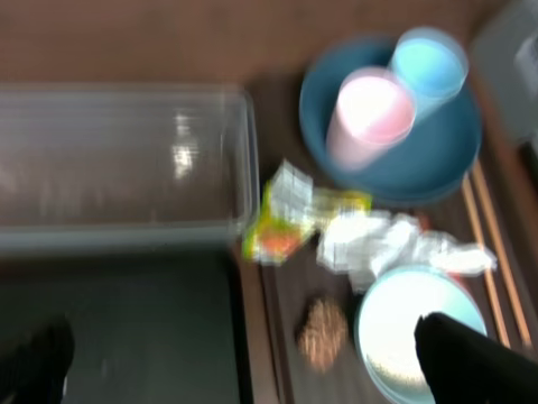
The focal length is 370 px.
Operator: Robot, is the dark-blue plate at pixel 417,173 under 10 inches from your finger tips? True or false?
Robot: False.
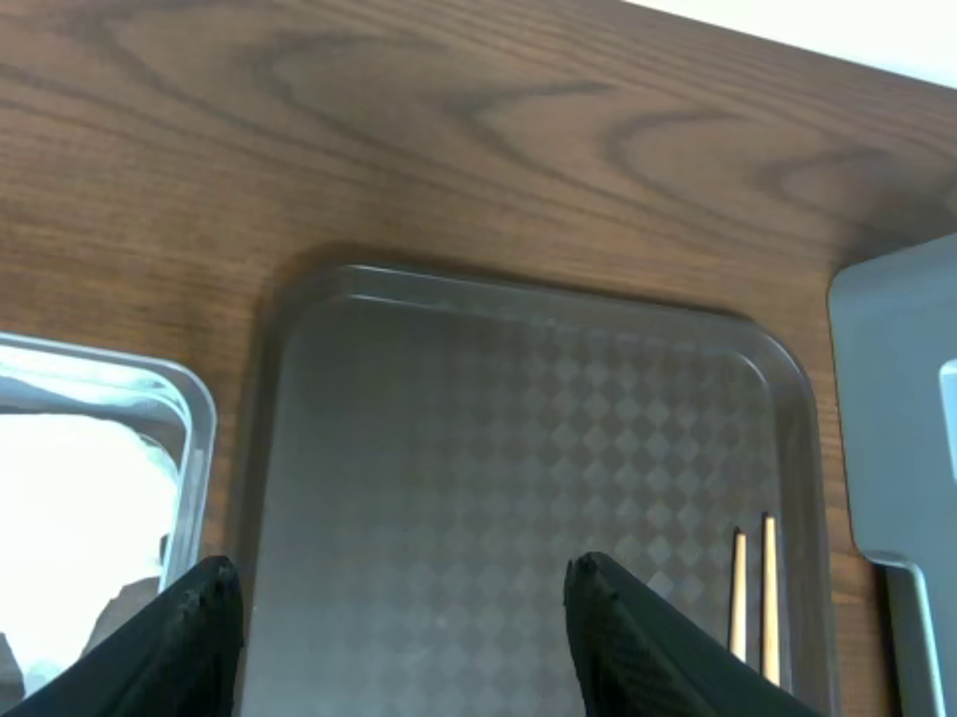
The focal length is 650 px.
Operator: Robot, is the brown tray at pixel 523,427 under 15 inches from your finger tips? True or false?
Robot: True.
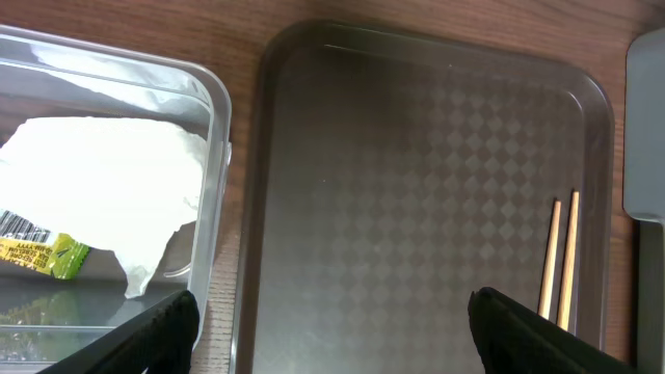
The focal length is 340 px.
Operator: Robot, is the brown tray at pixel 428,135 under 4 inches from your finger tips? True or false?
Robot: False.
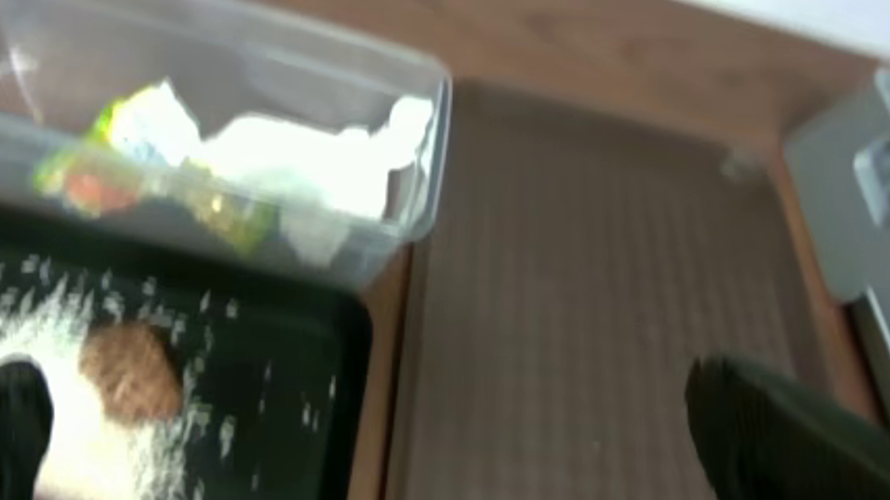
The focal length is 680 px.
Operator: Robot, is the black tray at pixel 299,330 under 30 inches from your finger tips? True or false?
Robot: True.
